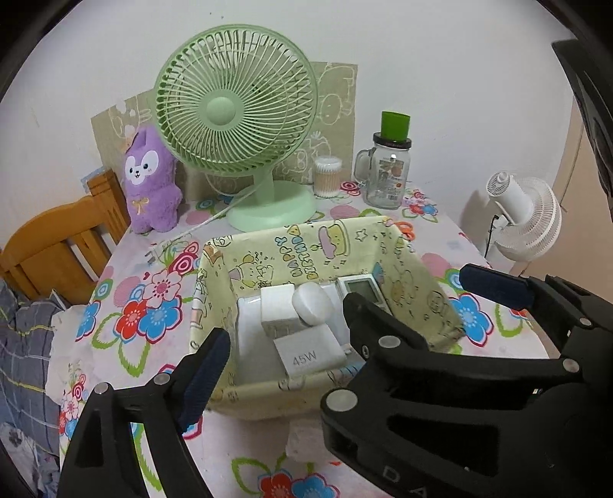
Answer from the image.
Question: Which one is closer up, the surface at [372, 423] or the surface at [262, 353]?
Answer: The surface at [372, 423]

Question: Give me the depth of the surface at [282, 388]. Measure in millimeters.
Answer: 120 millimetres

Question: Given the surface at [294, 467] and the surface at [126, 225], return the one farther from the camera.
Answer: The surface at [126, 225]

Question: which is nearer, the surface at [270, 294] or the surface at [426, 297]
Answer: The surface at [426, 297]

Question: I want to know how far the surface at [262, 353] is from the surface at [294, 467]. Measure in millimeters.
Answer: 123 millimetres

